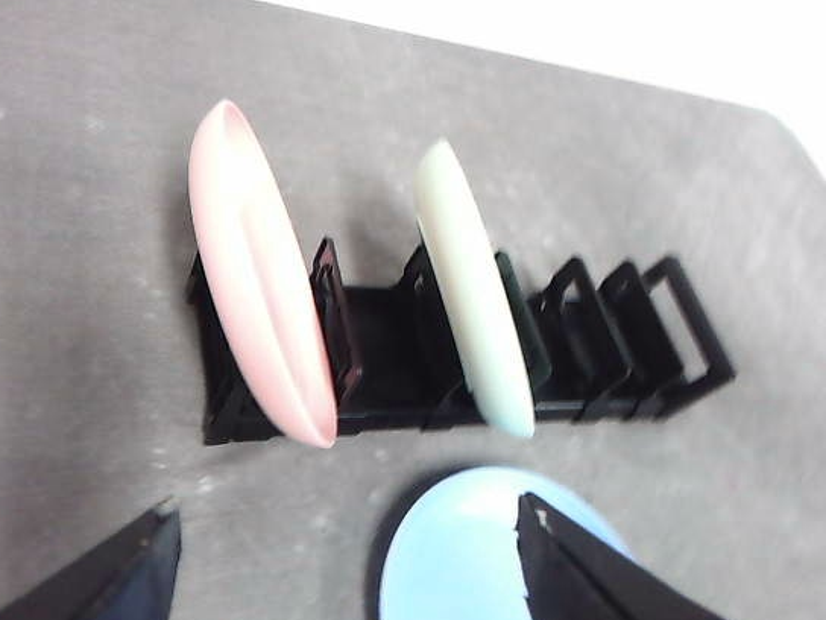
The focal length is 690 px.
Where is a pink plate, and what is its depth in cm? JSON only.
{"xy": [251, 253], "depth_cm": 31.2}
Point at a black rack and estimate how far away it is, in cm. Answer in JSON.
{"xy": [602, 357], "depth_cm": 52.8}
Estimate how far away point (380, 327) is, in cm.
51.6
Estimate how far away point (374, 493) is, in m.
0.458
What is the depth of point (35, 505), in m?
0.377
